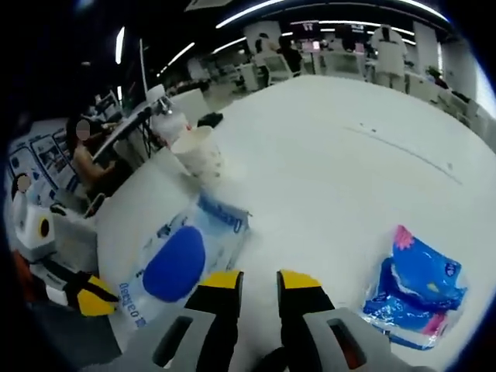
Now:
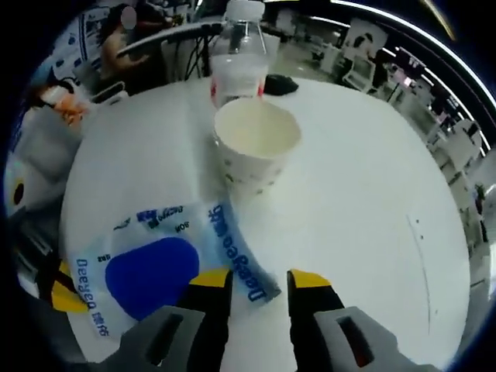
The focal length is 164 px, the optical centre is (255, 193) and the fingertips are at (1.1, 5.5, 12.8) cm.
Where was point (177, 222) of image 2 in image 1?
[181, 220]
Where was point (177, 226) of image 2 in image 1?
[181, 222]
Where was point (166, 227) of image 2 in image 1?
[175, 227]
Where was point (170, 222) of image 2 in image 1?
[176, 222]
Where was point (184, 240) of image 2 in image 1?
[188, 225]
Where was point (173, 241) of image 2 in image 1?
[181, 229]
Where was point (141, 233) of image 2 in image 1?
[161, 241]
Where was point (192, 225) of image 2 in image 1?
[190, 216]
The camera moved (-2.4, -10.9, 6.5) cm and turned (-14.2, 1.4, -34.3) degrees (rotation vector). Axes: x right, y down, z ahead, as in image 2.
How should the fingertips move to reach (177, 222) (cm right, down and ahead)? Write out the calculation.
Match in image 1: (181, 220)
Lens distortion: small
Without the rotation = (181, 220) rotated by (14.2, -1.4, 34.3) degrees = (184, 132)
Parallax in y = 132 − 222 = -90 px
Pixels from centre = 132 − 193 = -61 px
Depth = (focal length × move down − pixels from centre × move ahead) ÷ parallax = (164 × (-10.9) − (-61) × 6.5) ÷ (-90) = (-1787.6 − (-396.5)) ÷ (-90) = -1391.1 ÷ (-90) = 15.5 cm
Right of the camera ≈ -8.1 cm
Down from the camera ≈ 3.0 cm
From the fingertips = (right, down, depth) − fingertips = (-8.1, 3.0, 15.5) − (1.1, 5.5, 12.8) = (-9.2, -2.5, 2.7) cm
Between the fingers? no
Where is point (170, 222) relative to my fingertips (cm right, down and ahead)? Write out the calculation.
Match in image 1: (176, 222)
Lens distortion: significant, but it mostly cancels in the depth
Without the rotation = (176, 222) rotated by (14.2, -1.4, 34.3) degrees = (179, 131)
Parallax in y = 131 − 222 = -91 px
Pixels from centre = 131 − 193 = -62 px
Depth = (focal length × move down − pixels from centre × move ahead) ÷ parallax = (164 × (-10.9) − (-62) × 6.5) ÷ (-91) = (-1787.6 − (-403)) ÷ (-91) = -1384.6 ÷ (-91) = 15.2 cm
Right of the camera ≈ -8.7 cm
Down from the camera ≈ 3.0 cm
From the fingertips = (right, down, depth) − fingertips = (-8.7, 3.0, 15.2) − (1.1, 5.5, 12.8) = (-9.8, -2.5, 2.4) cm
Between the fingers? no
